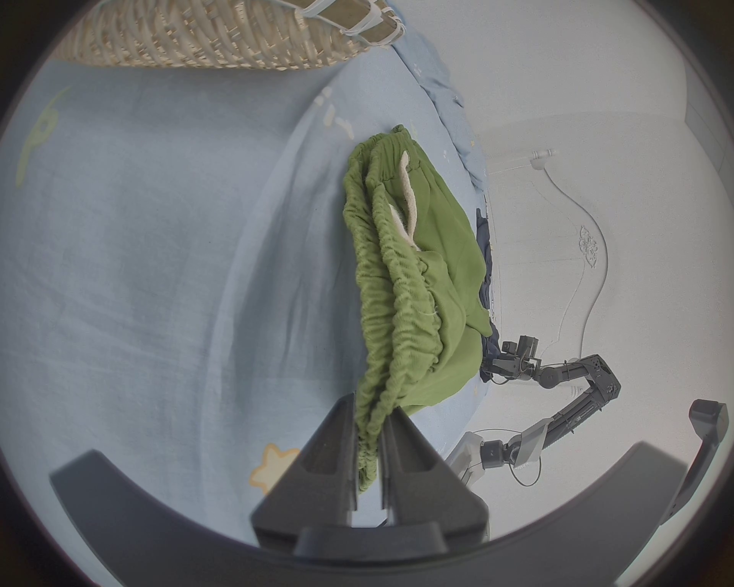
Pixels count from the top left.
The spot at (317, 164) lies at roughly 11.6 centimetres from the camera.
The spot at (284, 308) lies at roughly 9.9 centimetres from the camera.
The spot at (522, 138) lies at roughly 100.5 centimetres from the camera.
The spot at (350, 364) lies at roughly 13.4 centimetres from the camera.
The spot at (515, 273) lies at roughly 88.7 centimetres from the camera.
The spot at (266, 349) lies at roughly 9.0 centimetres from the camera.
